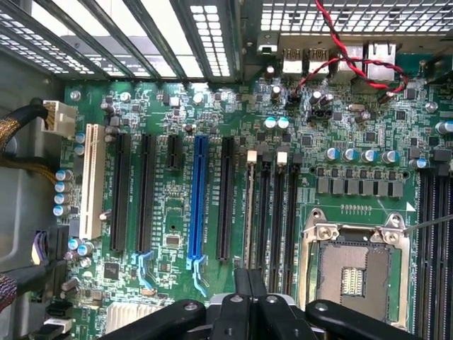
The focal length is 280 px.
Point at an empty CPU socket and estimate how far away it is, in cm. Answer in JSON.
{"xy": [354, 273], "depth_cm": 20.1}
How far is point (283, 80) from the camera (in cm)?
20.9
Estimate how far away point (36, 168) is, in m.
0.204
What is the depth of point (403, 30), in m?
0.165
